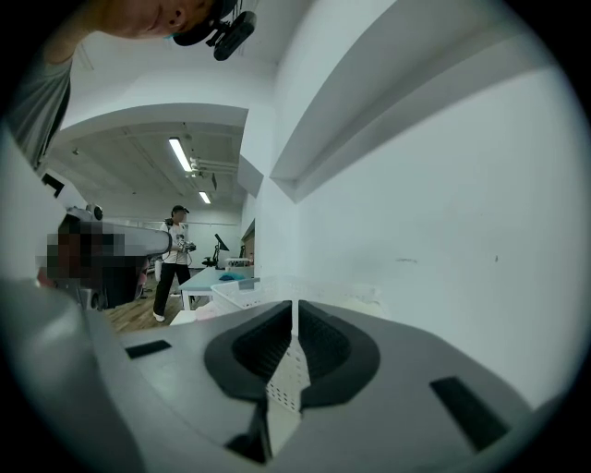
[request] Depth-wise, which is further back, pixel (361,181) or pixel (237,240)?
[reply] Pixel (237,240)
[request] Which is at a greater distance from the camera, pixel (392,239) or pixel (260,121)?
[reply] Pixel (260,121)
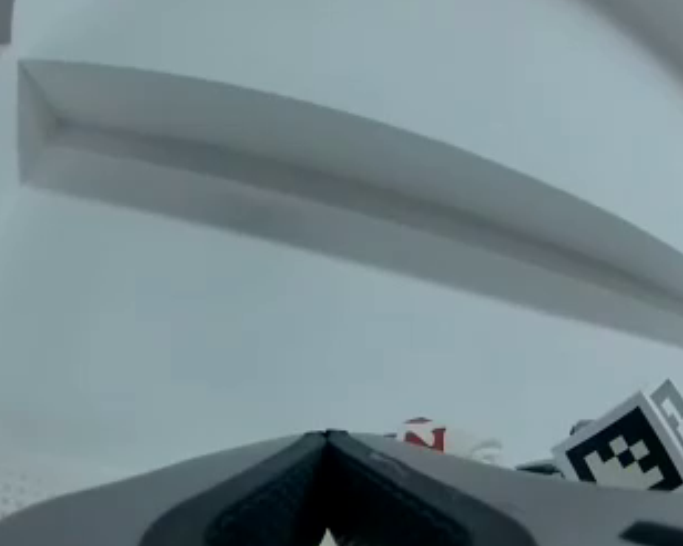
[request] Depth-wise, which is further back, pixel (47,294) or pixel (544,132)?
[reply] Pixel (544,132)
[request] Which is at a greater distance from the camera, pixel (291,98) or the ledge at (380,189)?
[reply] The ledge at (380,189)
